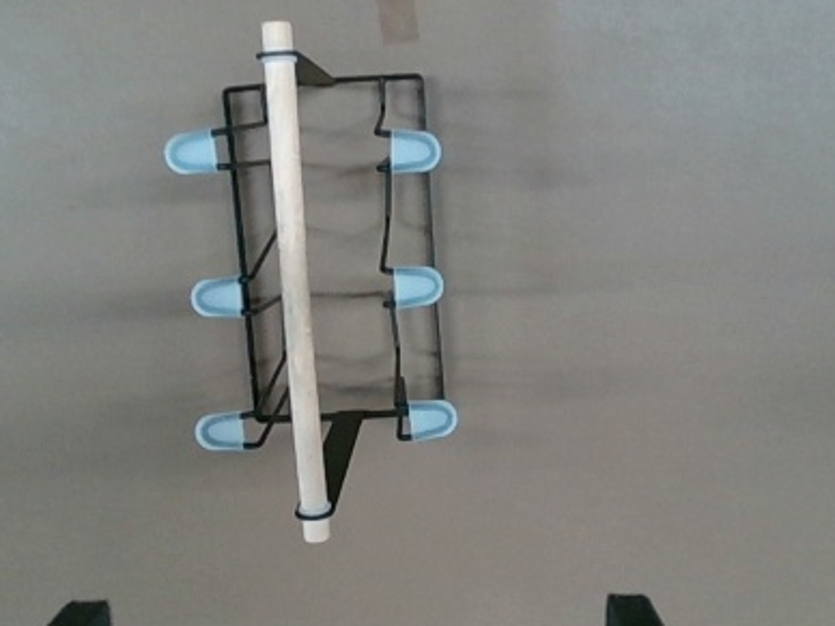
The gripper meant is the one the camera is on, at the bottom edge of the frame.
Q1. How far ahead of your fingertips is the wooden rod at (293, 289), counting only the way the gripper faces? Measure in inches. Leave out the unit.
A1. 8.4

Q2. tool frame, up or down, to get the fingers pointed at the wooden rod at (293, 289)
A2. up

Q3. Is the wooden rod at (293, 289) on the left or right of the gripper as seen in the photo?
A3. left

